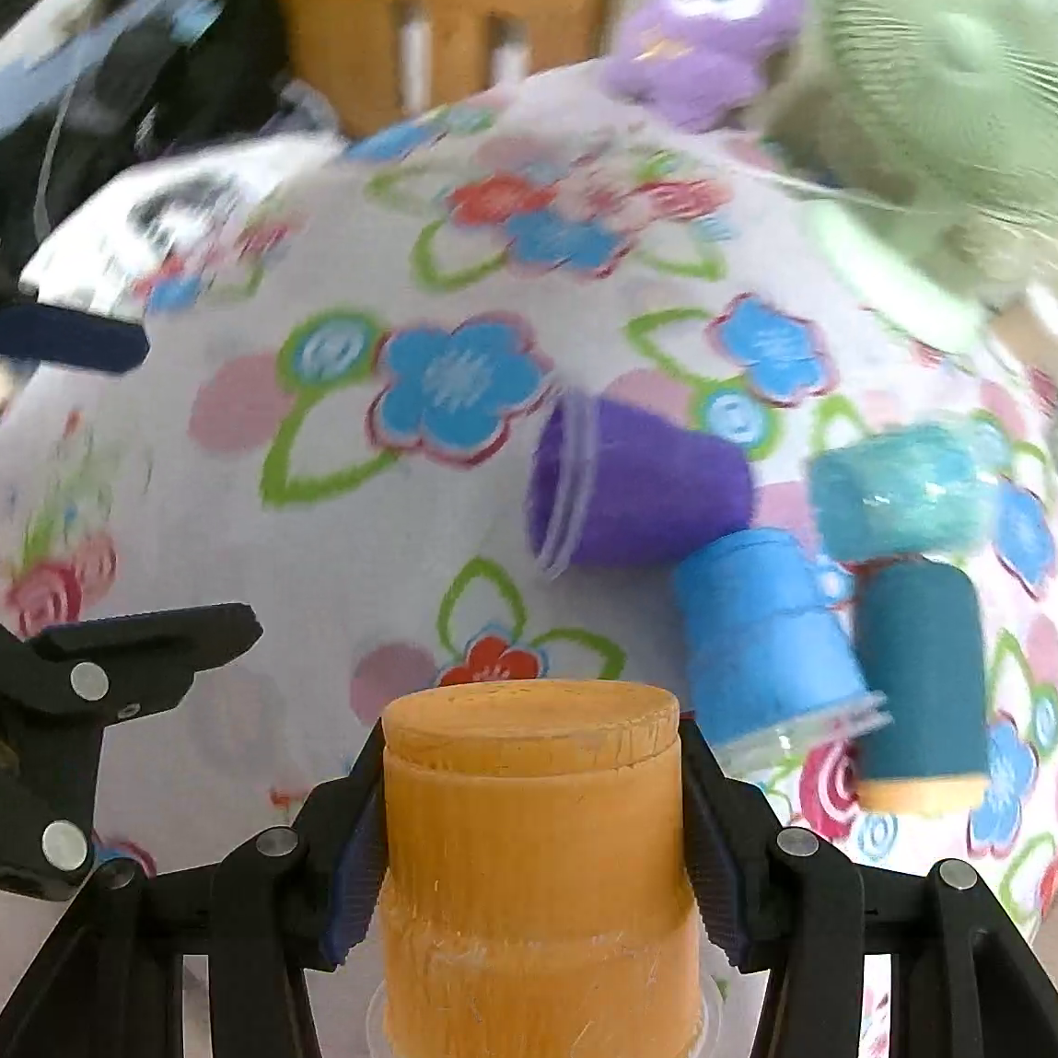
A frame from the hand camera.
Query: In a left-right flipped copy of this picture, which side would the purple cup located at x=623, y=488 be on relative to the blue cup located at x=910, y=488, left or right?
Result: right
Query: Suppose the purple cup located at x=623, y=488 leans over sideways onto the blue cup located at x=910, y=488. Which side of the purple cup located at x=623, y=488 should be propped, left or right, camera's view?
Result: right
